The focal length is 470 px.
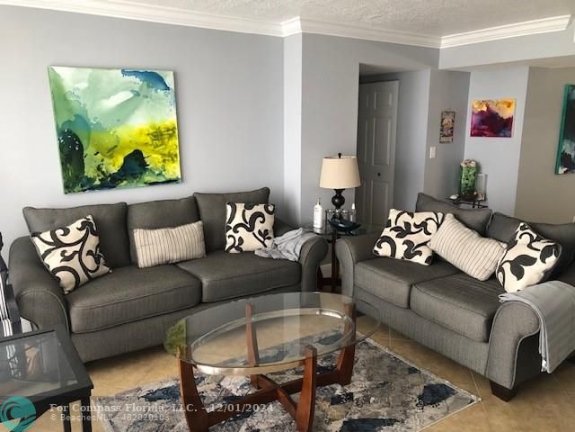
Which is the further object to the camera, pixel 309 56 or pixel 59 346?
pixel 309 56

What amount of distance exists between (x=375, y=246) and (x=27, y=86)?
275cm

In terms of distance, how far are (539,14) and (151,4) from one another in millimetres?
3030

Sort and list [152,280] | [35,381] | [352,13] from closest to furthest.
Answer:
[35,381]
[152,280]
[352,13]

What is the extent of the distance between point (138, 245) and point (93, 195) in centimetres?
61

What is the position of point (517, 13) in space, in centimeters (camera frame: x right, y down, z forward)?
(184, -161, 374)

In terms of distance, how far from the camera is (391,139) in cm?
537

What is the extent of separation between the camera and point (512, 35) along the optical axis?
419 centimetres

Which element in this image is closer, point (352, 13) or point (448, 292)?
point (448, 292)

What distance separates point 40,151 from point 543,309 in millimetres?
3358

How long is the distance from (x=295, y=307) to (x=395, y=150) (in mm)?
3095

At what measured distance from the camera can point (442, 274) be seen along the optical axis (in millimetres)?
3244

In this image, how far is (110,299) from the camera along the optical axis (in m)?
2.87

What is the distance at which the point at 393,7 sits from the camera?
3523 millimetres

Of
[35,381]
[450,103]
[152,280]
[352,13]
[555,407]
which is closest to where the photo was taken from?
[35,381]

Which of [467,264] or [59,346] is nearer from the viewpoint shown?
[59,346]

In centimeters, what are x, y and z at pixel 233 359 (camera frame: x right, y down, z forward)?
(-26, 68, 222)

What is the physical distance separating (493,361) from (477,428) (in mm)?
384

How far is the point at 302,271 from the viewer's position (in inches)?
141

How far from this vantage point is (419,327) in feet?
9.98

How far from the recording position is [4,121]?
3.21 meters

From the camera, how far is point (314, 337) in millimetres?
2420

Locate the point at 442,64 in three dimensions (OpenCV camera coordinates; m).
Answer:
(1.61, -1.57, 4.87)
